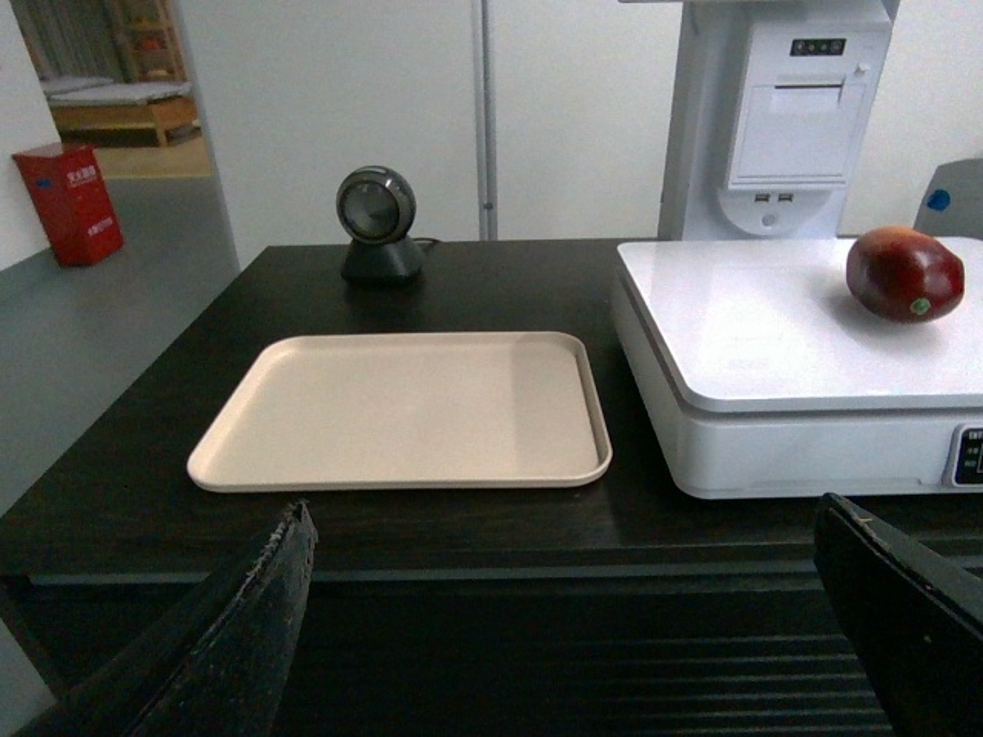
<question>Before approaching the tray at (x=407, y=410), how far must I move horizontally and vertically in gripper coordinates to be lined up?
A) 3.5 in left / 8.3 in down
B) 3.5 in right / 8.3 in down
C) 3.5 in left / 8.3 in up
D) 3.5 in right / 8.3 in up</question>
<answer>A)</answer>
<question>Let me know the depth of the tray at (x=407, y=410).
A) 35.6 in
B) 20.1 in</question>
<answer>B)</answer>
